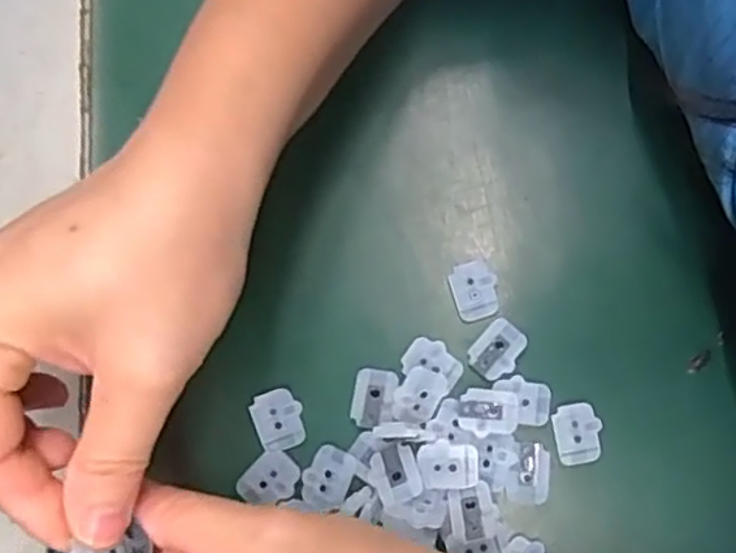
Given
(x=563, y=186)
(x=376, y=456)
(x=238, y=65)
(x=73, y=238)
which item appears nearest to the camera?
(x=73, y=238)

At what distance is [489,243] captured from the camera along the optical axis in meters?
0.30

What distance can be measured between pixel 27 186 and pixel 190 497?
0.15 meters

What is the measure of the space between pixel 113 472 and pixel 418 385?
104 mm

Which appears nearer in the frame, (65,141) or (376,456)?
(376,456)

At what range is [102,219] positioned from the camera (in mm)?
215

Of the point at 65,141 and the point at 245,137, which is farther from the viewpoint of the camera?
the point at 65,141

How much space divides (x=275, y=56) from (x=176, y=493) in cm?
13.5

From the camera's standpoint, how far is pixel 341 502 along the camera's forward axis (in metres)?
0.28

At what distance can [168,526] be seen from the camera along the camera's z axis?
0.779 feet

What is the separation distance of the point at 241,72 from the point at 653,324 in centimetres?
17.4

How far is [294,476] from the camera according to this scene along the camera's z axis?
286 millimetres

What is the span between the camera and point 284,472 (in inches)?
11.25

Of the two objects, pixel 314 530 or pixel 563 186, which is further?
pixel 563 186

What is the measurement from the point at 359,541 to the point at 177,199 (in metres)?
0.11

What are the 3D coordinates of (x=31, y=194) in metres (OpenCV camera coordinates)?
(-0.128, -0.031, 0.324)

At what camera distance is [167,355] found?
0.22 metres

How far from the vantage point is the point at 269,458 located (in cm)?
28.7

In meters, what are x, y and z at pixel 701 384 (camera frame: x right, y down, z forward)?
(0.127, 0.041, 0.279)

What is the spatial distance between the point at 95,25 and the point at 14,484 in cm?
19.7

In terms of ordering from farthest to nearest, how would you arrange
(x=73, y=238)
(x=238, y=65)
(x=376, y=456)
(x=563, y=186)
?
1. (x=563, y=186)
2. (x=376, y=456)
3. (x=238, y=65)
4. (x=73, y=238)

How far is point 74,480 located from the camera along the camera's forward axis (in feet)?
0.74

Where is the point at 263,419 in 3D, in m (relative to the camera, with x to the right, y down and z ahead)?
(-0.036, 0.053, 0.290)
